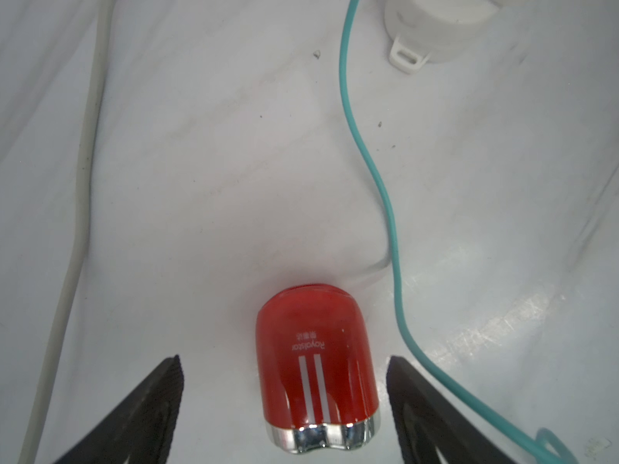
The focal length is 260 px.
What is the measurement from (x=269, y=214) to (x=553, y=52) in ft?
0.555

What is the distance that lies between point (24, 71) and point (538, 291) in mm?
328

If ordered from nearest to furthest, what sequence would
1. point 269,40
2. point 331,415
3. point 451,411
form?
point 451,411, point 331,415, point 269,40

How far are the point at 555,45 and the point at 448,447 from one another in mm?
187

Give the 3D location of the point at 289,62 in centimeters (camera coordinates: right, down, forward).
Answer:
(-1.2, -9.2, 14.8)

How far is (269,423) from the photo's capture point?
113 millimetres

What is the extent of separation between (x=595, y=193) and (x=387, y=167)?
0.343 ft

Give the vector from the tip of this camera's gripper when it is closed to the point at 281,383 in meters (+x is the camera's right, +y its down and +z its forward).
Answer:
(-0.003, 0.011, 0.015)

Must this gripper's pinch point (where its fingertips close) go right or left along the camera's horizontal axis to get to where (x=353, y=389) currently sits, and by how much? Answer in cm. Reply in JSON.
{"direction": "right", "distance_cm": 2.6}

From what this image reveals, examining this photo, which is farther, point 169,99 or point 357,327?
point 169,99

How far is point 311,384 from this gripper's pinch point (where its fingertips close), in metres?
0.018

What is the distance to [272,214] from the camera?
0.149 m

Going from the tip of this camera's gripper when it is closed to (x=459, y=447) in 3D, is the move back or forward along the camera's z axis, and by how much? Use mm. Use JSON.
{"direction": "back", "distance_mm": 33}

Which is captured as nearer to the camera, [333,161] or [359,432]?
[359,432]

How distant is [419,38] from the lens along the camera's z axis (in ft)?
0.432

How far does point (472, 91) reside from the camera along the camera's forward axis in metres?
0.147

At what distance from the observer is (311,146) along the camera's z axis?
0.487ft

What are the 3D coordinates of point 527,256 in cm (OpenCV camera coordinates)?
(11.3, 1.2, 14.8)

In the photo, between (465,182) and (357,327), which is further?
(465,182)

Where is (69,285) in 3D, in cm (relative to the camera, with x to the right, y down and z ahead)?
(-15.0, 3.1, 15.0)

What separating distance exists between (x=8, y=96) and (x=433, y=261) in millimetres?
280

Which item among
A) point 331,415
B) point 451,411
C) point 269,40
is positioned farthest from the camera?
point 269,40

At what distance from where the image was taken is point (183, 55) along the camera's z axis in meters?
0.148

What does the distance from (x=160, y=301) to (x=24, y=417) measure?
11.5cm

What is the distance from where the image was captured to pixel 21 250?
150mm

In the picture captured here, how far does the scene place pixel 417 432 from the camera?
0.084 m

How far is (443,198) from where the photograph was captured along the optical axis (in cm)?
14.8
